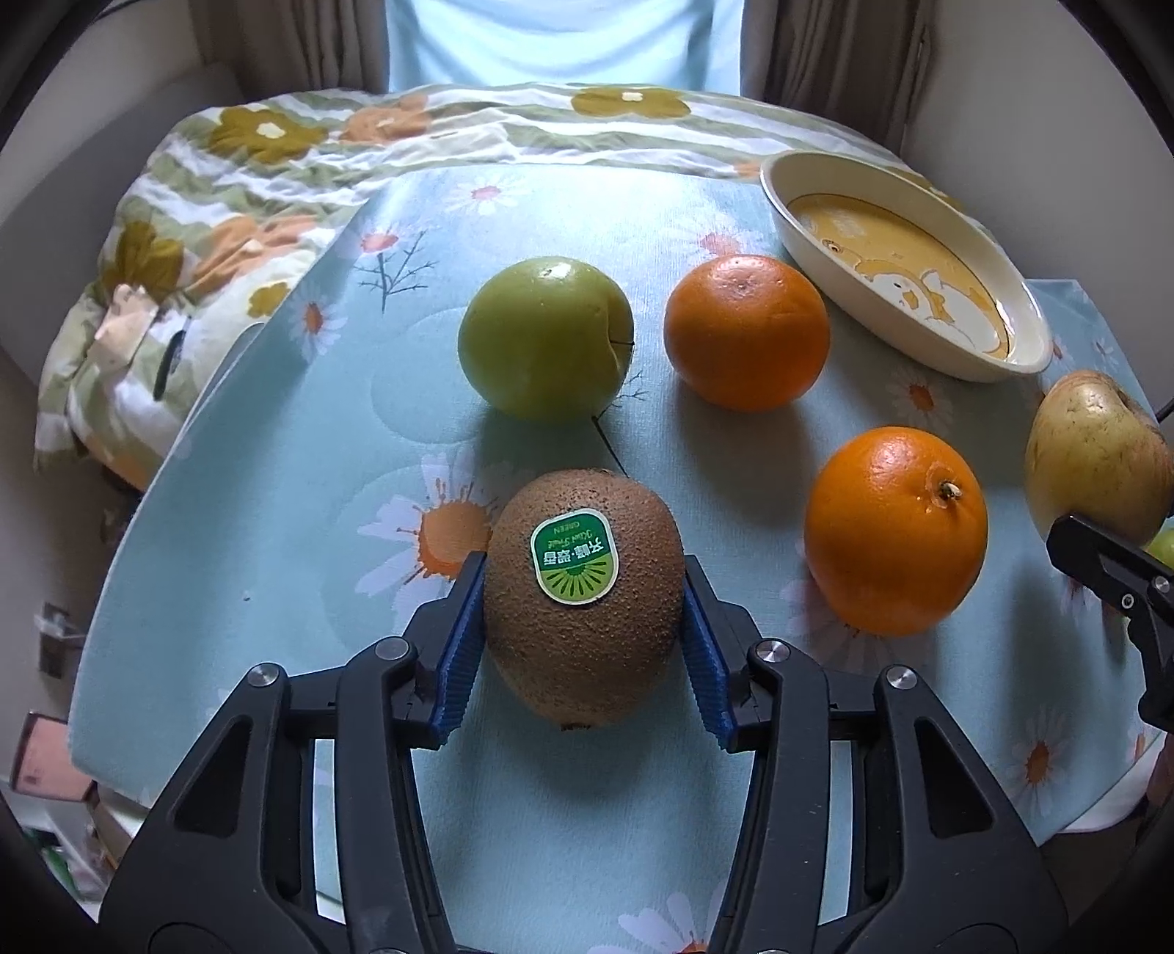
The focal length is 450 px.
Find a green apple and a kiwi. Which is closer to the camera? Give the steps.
Green apple: at (544, 343), depth ≈ 11.8 cm
Kiwi: at (585, 641), depth ≈ 8.5 cm
Depths: 8.5 < 11.8
Closer: kiwi
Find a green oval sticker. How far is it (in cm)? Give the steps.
Position in the image: (572, 548)
Endpoints: (535, 568), (615, 548)
Apparent span = √((615 - 535)² + (568 - 548)²) = 82 px
True span ≈ 1.7 cm
Depth = focal length · true span / apparent span = 450 · 1.7 / 82 = 9.3 cm
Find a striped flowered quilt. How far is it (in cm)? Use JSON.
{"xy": [242, 197], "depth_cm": 58.8}
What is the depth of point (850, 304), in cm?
16.5
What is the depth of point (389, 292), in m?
0.194
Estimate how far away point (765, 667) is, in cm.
7.0
